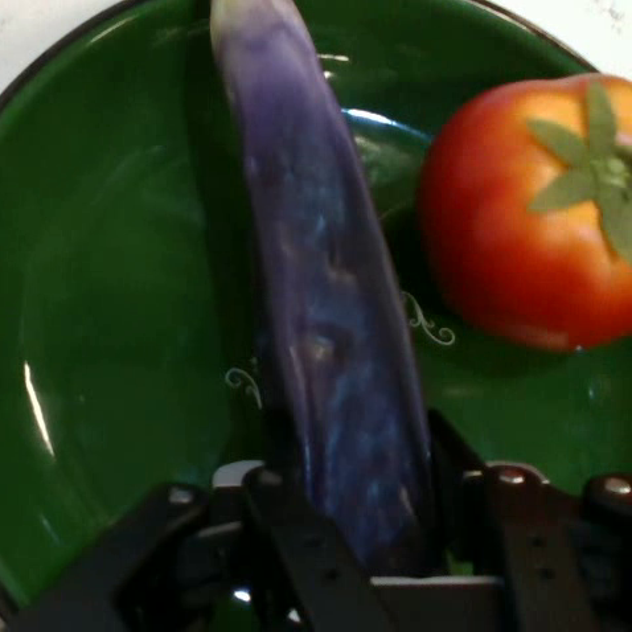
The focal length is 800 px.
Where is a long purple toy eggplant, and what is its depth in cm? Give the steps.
Position in the image: (336, 315)
Opposite edges: (264, 297), (392, 270)
Size in the image = √((392 − 264)² + (297 − 270)²) = 131 px
Real size ≈ 2.9 cm
Distance from the camera = focal length × real size ÷ size in the image = 800 × 2.9 ÷ 131 = 17.7 cm
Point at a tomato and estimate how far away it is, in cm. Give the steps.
Position in the image: (533, 267)
Opposite edges: (524, 82), (524, 343)
Size in the image = 343 − 82 = 261 px
Real size ≈ 6.7 cm
Distance from the camera = focal length × real size ÷ size in the image = 800 × 6.7 ÷ 261 = 20.5 cm
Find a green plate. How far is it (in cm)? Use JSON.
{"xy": [81, 328], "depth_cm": 22.9}
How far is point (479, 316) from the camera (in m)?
0.215
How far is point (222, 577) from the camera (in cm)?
13.4
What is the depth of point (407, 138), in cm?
26.2
